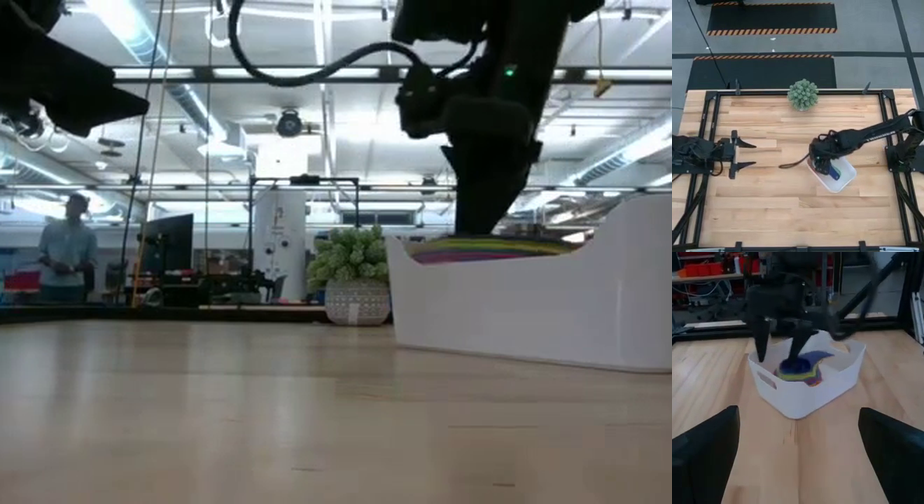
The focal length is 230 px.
Relative to the camera, the basket at (803, 392) sits at a depth of 35.5 centimetres.
